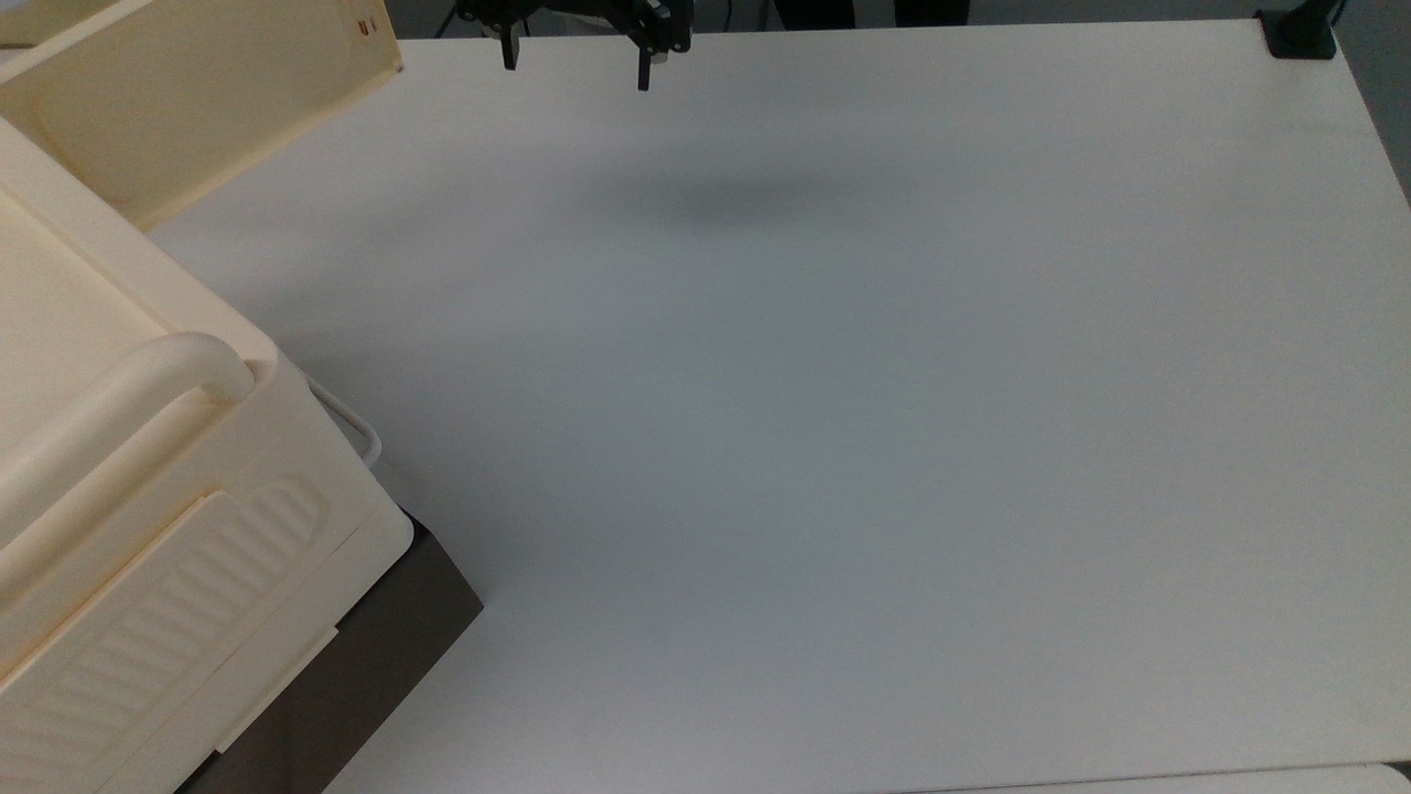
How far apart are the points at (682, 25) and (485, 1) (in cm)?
13.1
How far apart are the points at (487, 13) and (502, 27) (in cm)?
1.2
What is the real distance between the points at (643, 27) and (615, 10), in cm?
2.6
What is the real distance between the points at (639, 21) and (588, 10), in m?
0.034
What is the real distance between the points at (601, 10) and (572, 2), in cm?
2.0
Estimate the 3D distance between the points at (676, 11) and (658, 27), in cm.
3.3
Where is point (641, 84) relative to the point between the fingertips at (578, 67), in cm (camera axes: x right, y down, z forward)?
4.5, 1.4, -0.7
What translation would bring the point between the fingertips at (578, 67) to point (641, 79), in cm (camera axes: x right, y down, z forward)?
4.5, 1.2, -1.1
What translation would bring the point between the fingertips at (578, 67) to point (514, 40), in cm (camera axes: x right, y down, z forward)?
-4.0, -1.0, -2.5
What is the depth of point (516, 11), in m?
0.628
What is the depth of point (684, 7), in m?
0.617
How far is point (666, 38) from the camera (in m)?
0.650
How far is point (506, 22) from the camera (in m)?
0.644
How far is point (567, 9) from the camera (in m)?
0.629
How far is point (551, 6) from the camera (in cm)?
62.8
